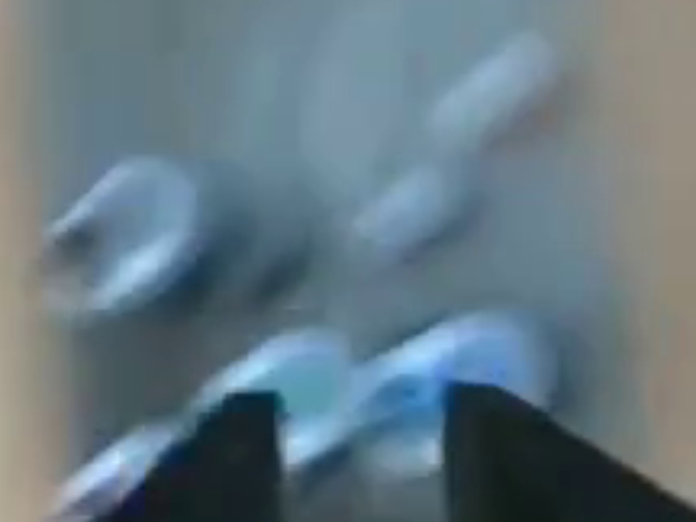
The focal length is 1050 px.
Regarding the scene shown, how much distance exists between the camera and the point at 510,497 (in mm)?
87

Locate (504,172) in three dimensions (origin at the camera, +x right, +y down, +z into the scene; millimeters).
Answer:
(45, -26, 312)

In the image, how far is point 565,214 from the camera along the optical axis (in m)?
0.31

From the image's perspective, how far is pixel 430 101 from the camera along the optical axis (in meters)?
0.32

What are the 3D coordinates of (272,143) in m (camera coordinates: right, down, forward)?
(-0.025, -0.038, 0.331)

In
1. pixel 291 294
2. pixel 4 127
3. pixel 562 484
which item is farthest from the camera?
pixel 4 127

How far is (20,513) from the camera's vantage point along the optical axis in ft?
1.17

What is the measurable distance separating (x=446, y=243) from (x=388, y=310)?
0.03 m

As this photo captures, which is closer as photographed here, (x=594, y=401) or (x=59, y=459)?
(x=594, y=401)

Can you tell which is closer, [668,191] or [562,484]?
[562,484]

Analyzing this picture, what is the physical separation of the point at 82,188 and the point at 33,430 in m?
0.09

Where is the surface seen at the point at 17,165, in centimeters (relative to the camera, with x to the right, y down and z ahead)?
(-11.7, -3.4, 35.8)

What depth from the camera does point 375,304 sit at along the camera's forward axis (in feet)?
1.05

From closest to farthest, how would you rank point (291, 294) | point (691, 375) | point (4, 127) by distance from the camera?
point (691, 375) < point (291, 294) < point (4, 127)

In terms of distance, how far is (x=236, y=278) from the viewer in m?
0.34

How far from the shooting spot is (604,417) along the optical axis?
30.4 centimetres

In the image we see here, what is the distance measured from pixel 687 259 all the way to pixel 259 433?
0.751ft

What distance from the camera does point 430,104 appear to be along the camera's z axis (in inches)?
12.49

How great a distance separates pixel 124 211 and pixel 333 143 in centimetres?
7.6

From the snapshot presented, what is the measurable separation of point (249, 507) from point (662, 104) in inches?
9.76

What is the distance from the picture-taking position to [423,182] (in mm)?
318

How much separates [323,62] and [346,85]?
0.034 ft

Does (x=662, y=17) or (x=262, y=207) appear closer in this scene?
(x=662, y=17)
